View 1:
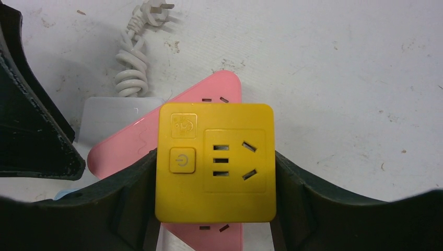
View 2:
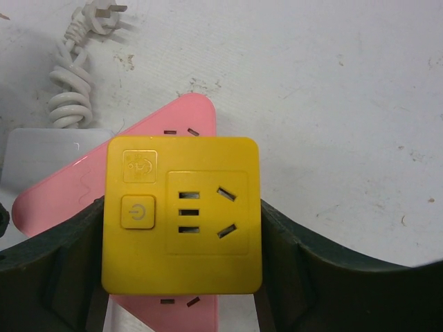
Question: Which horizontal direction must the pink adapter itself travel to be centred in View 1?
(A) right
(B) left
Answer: A

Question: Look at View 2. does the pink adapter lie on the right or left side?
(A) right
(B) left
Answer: B

